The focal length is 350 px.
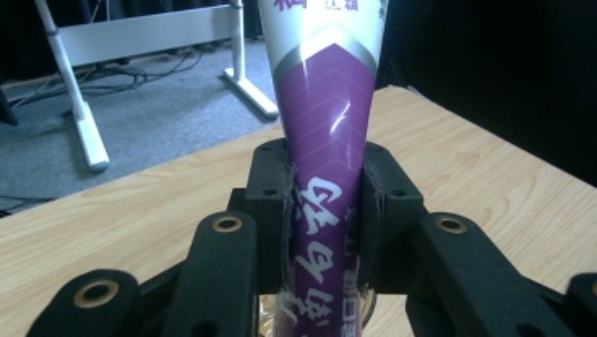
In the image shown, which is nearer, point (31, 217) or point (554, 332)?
point (554, 332)

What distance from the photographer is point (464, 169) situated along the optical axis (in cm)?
42.7

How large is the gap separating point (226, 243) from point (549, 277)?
1.163 ft

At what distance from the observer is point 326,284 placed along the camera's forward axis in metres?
0.082

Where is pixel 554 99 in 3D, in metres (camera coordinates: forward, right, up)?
(1.033, 0.738, 0.200)

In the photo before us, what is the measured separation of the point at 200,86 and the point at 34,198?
91.9 centimetres

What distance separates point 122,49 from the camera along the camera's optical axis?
1.443 metres

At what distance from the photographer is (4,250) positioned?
0.973 ft

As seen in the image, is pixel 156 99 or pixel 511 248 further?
pixel 156 99

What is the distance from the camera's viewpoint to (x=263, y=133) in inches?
18.00

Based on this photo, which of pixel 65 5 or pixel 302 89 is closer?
pixel 302 89

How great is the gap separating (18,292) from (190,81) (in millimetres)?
1700

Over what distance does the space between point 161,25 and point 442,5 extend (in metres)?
1.122

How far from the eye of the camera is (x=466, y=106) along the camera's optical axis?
4.197 feet

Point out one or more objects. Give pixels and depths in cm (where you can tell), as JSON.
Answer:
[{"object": "tube", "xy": [323, 190], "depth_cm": 7.9}, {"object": "cup", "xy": [270, 321]}]

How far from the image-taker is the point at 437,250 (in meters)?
0.064

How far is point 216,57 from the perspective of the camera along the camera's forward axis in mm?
2089

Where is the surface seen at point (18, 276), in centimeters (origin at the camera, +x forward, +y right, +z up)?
(28.0, -22.9, -8.8)
